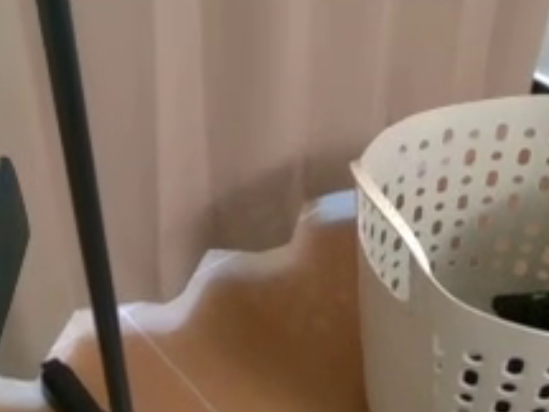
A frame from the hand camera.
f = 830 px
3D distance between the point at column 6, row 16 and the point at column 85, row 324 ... 45.2 cm.
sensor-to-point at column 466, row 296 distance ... 114.6 cm.
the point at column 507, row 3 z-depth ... 131.9 cm.
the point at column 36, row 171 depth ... 91.7 cm.
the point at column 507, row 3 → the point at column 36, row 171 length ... 79.6 cm.
